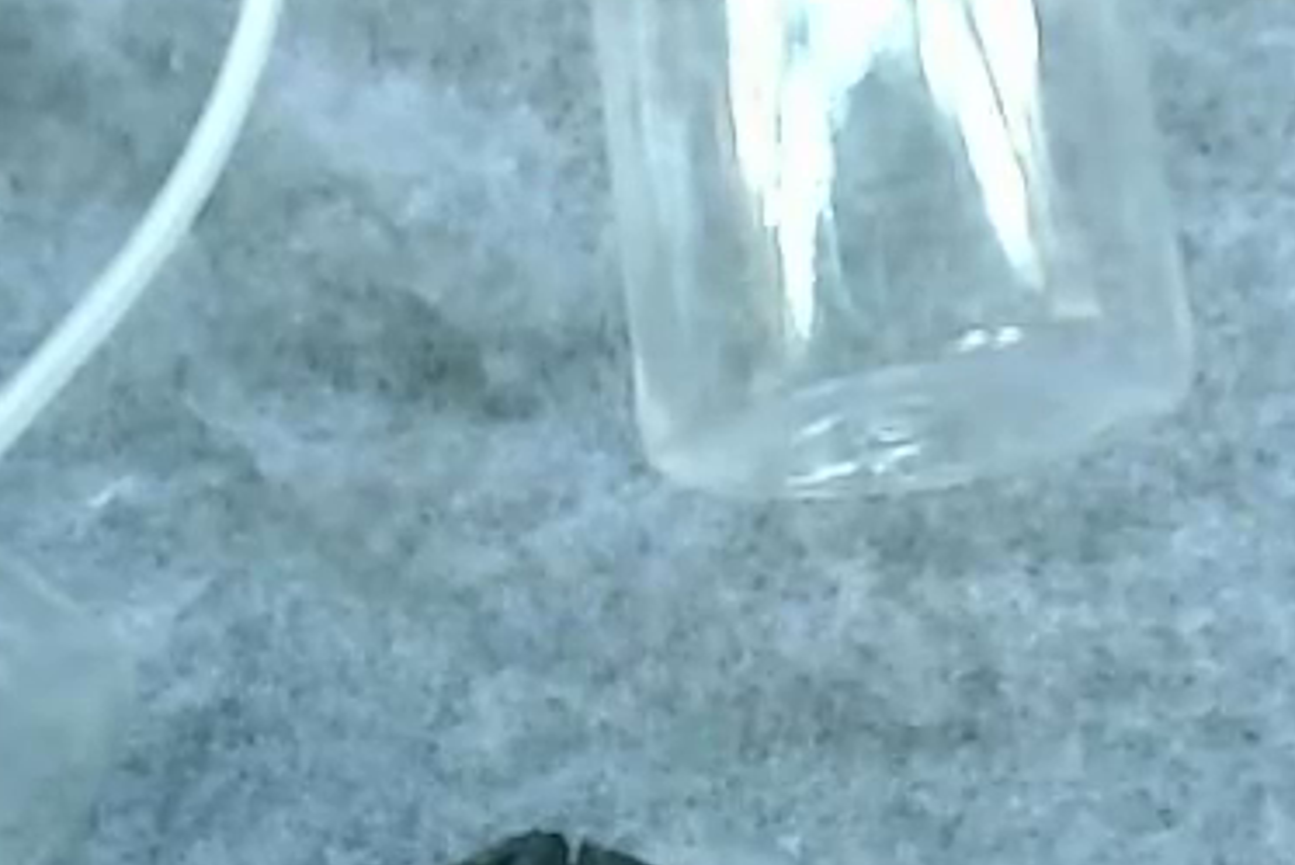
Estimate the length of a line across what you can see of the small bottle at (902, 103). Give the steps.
True size ≈ 4.9 cm
Endpoints: (608, 136), (1143, 77)
Size in pixels = √((1143 − 608)² + (136 − 77)²) = 538 px
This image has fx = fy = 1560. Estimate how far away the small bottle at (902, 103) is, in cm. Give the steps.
Distance from the camera = focal length × true size / size in pixels = 1560 × 4.9 / 538 = 14.2 cm
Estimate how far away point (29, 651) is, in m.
0.137
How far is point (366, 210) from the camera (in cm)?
14.4
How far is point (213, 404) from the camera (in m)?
0.141
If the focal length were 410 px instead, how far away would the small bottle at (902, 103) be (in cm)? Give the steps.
Distance from the camera = focal length × true size / size in pixels = 410 × 4.9 / 538 = 3.7 cm
